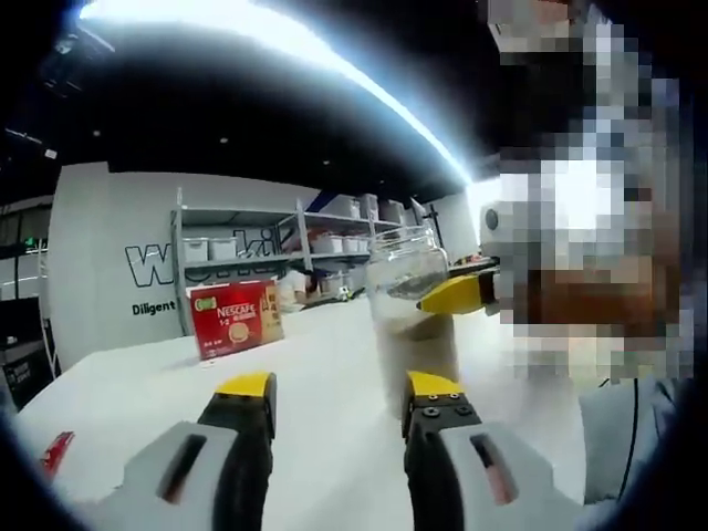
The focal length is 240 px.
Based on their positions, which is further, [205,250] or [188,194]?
[188,194]

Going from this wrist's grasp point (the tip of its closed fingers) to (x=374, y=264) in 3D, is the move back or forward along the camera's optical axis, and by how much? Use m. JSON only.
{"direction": "forward", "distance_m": 0.064}

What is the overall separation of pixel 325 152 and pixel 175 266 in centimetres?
242.7

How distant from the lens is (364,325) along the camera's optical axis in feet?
2.084

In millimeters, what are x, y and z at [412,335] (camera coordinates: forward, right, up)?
(175, 54, -54)

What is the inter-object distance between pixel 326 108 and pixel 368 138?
0.900 m

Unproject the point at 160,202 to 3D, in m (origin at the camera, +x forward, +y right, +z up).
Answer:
(2.035, -2.162, 0.761)

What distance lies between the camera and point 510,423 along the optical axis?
114 mm

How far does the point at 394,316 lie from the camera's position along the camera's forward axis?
180 mm

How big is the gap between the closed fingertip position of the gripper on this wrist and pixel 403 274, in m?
0.083

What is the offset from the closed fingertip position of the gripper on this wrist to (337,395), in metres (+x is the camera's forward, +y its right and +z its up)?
(0.126, -0.005, -0.103)

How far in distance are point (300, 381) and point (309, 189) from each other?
3950 mm

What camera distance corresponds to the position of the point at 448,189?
4888 mm

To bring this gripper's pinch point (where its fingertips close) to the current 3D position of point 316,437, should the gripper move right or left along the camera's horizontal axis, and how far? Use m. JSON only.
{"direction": "left", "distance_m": 0.022}

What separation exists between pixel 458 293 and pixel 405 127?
322.8cm

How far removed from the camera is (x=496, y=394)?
0.531ft

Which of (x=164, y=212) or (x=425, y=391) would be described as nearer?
(x=425, y=391)

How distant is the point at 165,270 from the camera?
2.022m

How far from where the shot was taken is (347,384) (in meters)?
0.278

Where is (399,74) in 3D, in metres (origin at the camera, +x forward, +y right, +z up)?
(1.662, 0.545, 1.902)

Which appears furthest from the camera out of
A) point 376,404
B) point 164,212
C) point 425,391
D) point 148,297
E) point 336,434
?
point 164,212

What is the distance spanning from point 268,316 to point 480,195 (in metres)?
5.273

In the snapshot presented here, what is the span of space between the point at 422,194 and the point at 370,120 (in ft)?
10.180

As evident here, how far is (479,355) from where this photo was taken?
259 mm

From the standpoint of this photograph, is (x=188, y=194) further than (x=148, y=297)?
Yes

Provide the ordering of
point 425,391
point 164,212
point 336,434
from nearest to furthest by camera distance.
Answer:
1. point 425,391
2. point 336,434
3. point 164,212

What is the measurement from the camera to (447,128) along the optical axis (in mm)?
2657
